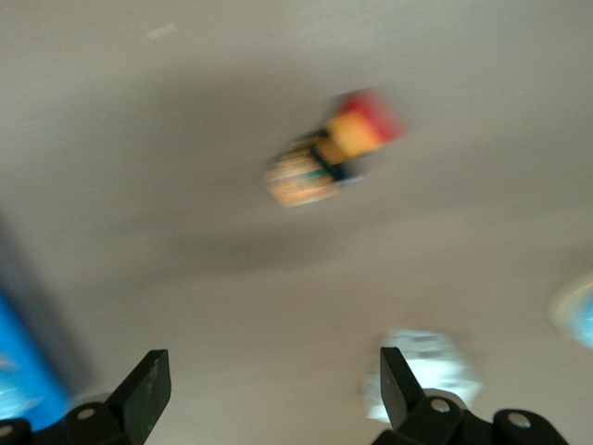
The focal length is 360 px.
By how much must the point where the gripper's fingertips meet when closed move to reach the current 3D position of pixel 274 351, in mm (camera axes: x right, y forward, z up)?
(-11, 164, -57)

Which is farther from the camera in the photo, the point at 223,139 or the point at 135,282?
the point at 135,282

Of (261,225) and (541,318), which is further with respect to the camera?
(541,318)

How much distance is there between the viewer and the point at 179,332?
0.32 meters

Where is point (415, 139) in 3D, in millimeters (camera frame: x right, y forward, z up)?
(80, 245, 58)

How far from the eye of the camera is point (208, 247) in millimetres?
282

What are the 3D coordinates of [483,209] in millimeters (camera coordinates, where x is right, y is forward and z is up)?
(138, 266, 11)

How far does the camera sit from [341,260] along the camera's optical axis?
11.28 inches

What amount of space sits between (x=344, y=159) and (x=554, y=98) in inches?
5.73

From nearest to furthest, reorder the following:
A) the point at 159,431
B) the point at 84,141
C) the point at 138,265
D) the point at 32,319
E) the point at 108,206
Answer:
the point at 84,141, the point at 108,206, the point at 138,265, the point at 32,319, the point at 159,431

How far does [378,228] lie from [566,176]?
13.8 cm

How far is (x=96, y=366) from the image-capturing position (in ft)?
1.11

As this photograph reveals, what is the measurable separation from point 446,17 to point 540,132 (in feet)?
0.34

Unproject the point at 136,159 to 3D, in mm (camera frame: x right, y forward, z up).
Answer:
(-115, 253, 45)

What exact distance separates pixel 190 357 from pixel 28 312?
145 millimetres

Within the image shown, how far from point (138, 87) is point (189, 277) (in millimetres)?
147

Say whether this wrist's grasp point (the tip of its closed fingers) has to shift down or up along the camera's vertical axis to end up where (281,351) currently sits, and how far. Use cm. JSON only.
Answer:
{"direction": "down", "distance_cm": 5.7}

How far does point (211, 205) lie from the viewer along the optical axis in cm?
26.7

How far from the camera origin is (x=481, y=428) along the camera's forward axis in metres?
0.10

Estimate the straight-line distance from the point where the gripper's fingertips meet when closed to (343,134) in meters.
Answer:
0.13

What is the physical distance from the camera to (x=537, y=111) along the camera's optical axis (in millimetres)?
236

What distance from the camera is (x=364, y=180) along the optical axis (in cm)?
25.8

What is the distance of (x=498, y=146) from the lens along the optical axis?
9.71 inches

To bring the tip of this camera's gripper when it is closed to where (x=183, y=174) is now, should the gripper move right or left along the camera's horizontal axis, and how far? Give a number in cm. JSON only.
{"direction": "left", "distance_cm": 7.2}

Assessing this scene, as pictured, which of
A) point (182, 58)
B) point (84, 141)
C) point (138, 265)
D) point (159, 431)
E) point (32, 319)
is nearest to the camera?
point (182, 58)

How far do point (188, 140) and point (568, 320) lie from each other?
0.35 meters

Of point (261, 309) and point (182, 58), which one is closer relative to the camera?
point (182, 58)
